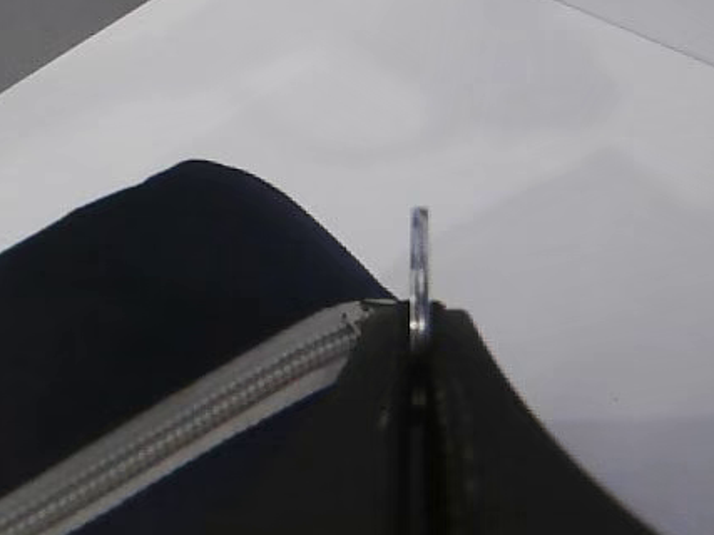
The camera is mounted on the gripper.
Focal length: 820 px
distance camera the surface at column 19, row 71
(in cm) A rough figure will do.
113
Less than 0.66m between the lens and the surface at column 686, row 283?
Yes.
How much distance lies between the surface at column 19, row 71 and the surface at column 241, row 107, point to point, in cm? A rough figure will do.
73
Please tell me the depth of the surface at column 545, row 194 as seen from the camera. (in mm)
419
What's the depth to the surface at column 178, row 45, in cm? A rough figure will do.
59
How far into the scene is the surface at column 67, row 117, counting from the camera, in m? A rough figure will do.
0.57
